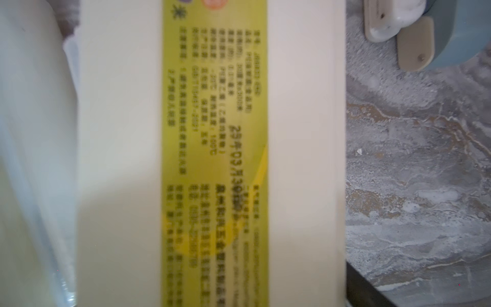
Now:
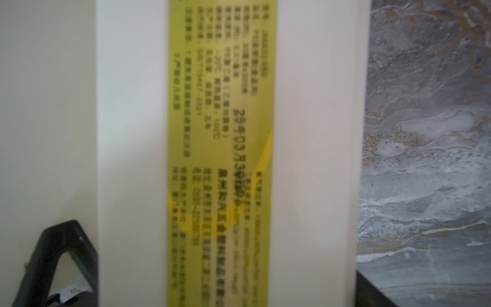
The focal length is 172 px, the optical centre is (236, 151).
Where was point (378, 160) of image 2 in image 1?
[402, 214]
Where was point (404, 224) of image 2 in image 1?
[416, 261]
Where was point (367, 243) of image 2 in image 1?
[391, 275]
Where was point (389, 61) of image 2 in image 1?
[413, 150]
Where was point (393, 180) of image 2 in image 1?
[411, 229]
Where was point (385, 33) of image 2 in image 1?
[412, 133]
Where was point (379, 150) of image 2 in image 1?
[404, 207]
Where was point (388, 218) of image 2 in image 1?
[406, 256]
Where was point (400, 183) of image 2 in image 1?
[416, 231]
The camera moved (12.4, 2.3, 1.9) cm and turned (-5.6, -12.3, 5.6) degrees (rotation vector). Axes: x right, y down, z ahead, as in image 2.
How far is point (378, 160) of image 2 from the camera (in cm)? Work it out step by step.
Match in image 1: (402, 214)
Lens distortion: small
Without the rotation = (402, 214) rotated by (5.6, 12.3, -5.6) degrees = (493, 188)
Parallax in x = 493 - 378 = 115 px
Pixels from centre = 493 - 236 = 257 px
Depth = (focal length · move right - pixels from centre · move ahead) / parallax = (172 · 12.4 - 257 · 1.9) / 115 = (2132.8 - 488.3) / 115 = 1644.5 / 115 = 14.3 cm
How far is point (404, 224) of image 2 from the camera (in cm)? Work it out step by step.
Match in image 1: (416, 261)
Lens distortion: small, but non-square pixels can throw off triangulation
Depth ≈ 14.4 cm
